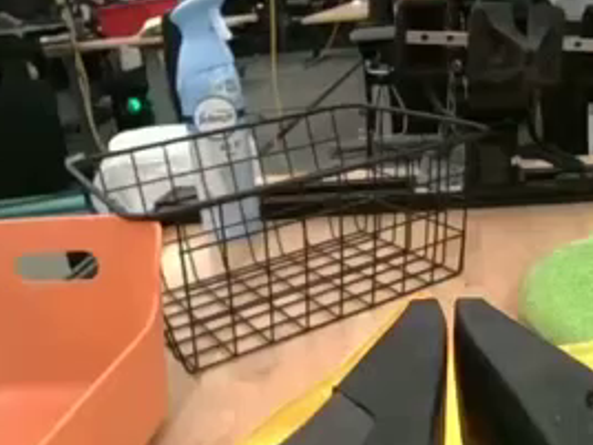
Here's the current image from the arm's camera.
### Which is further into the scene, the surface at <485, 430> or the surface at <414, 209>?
the surface at <414, 209>

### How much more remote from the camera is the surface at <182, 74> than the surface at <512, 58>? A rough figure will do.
16 centimeters

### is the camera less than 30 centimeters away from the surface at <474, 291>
no

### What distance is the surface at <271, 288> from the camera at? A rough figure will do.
60 centimeters

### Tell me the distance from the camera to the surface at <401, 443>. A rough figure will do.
6 centimeters

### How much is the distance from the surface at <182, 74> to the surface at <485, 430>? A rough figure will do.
66 centimeters

